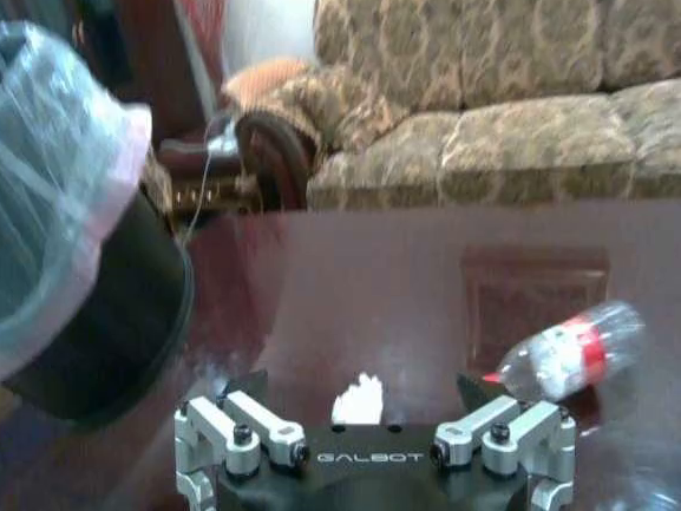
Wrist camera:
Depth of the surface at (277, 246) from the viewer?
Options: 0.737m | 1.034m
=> 1.034m
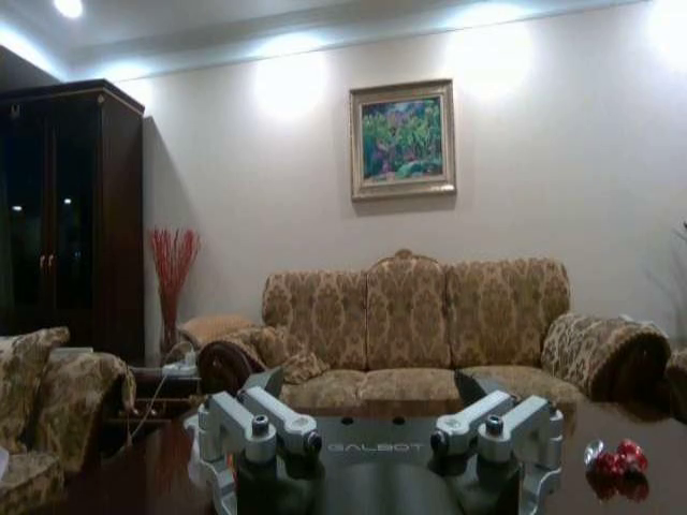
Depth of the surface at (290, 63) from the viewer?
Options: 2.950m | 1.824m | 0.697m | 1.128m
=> 2.950m
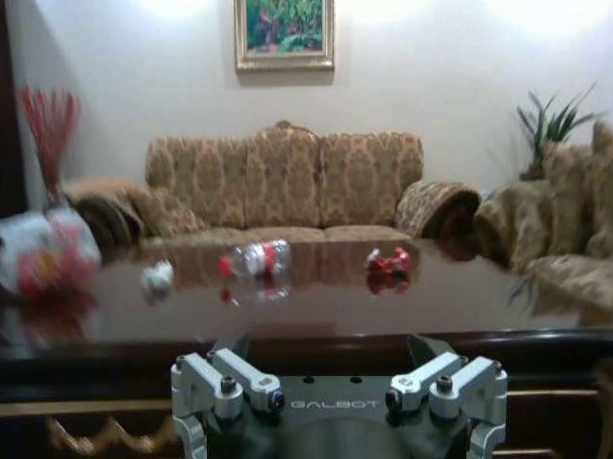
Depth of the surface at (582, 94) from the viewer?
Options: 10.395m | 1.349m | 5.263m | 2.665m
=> 2.665m
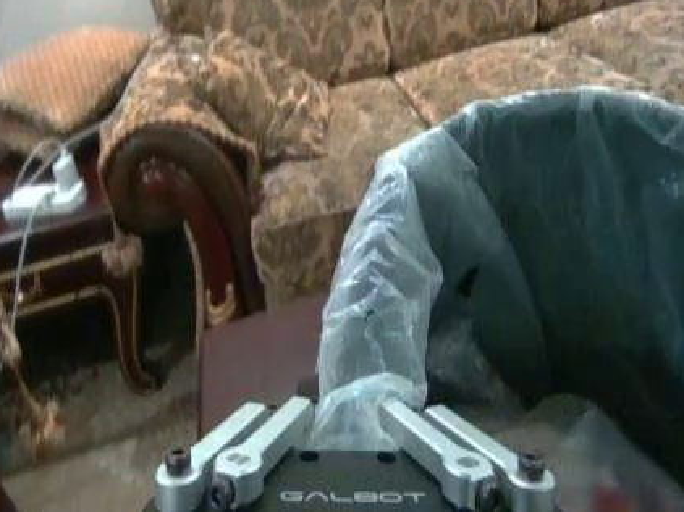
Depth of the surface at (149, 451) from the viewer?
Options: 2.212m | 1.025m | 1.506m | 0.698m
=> 1.506m
